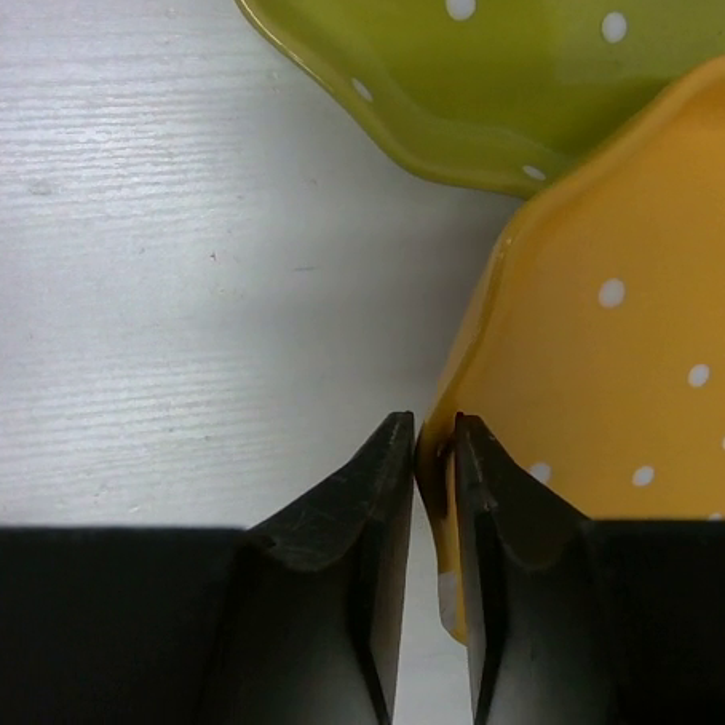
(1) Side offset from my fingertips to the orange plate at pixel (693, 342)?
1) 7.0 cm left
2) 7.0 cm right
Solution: 2) 7.0 cm right
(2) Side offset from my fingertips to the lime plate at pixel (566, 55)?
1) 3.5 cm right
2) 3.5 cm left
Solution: 1) 3.5 cm right
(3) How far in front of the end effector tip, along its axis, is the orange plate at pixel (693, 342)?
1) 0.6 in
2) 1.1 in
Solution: 2) 1.1 in
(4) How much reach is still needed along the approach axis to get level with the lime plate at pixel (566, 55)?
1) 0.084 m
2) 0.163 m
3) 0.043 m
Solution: 1) 0.084 m
